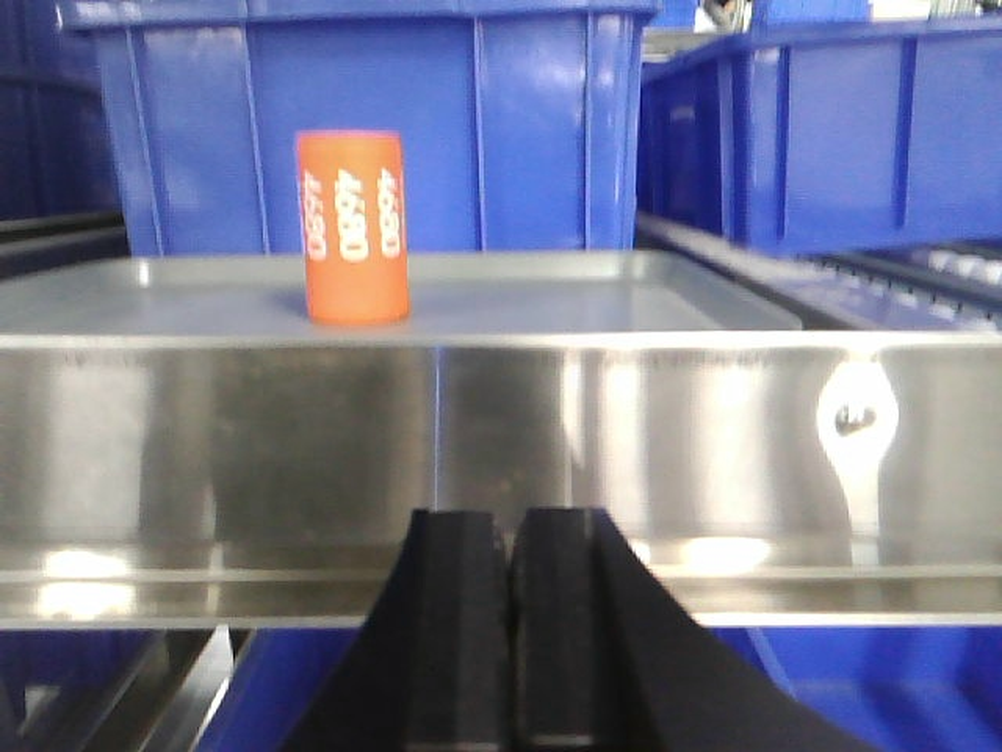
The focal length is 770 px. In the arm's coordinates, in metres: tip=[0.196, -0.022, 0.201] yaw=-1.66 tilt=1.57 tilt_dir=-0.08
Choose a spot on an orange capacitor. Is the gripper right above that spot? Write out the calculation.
Orange capacitor: pixel (349, 168)
Spot straight below the gripper: (502, 542)
Gap right in the image ~ -0.061 m
Gap up in the image ~ 0.230 m
Image right, in the arm's axes = (cos(yaw), sin(yaw)) = (cos(-1.66), sin(-1.66)) = (-0.089, -0.996)
Image up, in the arm's axes = (-sin(yaw), cos(yaw)) = (0.996, -0.089)
Move = gap right * image right + gap up * image up = -0.061 * (-0.089, -0.996) + 0.230 * (0.996, -0.089) = (0.235, 0.040) m
New position = tip + move = (0.196, -0.022) + (0.235, 0.040) = (0.431, 0.018) m
Distance to move = sqrt(0.235**2 + 0.040**2) = 0.238 m
Lined up (within 0.02 m)? 0.238 >= 0.02, so no
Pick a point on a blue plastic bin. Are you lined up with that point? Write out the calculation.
Blue plastic bin: pixel (509, 97)
Spot straight below the gripper: (502, 542)
Gap right in the image ~ 0.010 m
Gap up in the image ~ 0.395 m
Image right, in the arm's axes = (cos(yaw), sin(yaw)) = (cos(-1.66), sin(-1.66)) = (-0.089, -0.996)
Image up, in the arm's axes = (-sin(yaw), cos(yaw)) = (0.996, -0.089)
Move = gap right * image right + gap up * image up = 0.010 * (-0.089, -0.996) + 0.395 * (0.996, -0.089) = (0.393, -0.045) m
New position = tip + move = (0.196, -0.022) + (0.393, -0.045) = (0.589, -0.067) m
Distance to move = sqrt(0.393**2 + (-0.045)**2) = 0.396 m
Lined up (within 0.02 m)? 0.396 >= 0.02, so no
